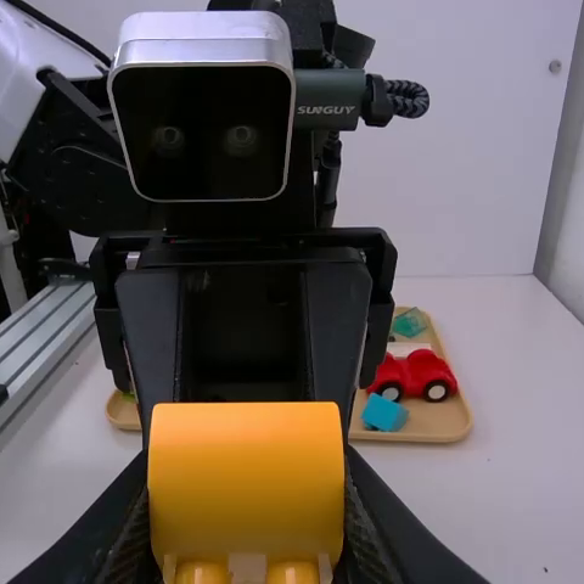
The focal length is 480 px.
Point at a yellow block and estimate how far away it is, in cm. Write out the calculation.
Position in the image: (247, 475)
Edges: (148, 484), (343, 483)
Apparent size = sqrt((343 - 148)^2 + (484 - 483)^2) = 195 px
Physical size ≈ 3.2 cm
Depth = focal length * physical size / apparent size = 480 * 3.2 / 195 = 7.9 cm
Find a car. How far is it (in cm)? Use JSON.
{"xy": [424, 376], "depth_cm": 49.8}
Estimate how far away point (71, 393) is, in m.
0.570
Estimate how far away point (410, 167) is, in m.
0.730
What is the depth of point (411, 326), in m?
0.629
